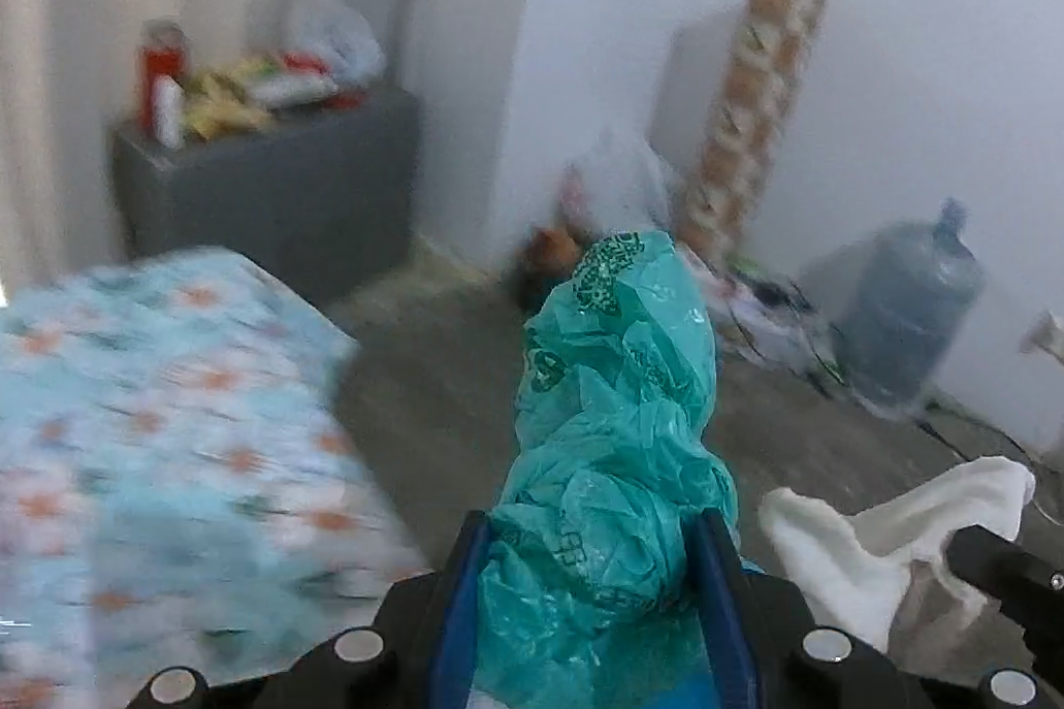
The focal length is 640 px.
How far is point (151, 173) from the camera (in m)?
0.764
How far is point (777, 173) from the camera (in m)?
1.486
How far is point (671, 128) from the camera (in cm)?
159.7
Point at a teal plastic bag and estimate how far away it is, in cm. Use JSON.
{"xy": [589, 631], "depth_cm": 10.9}
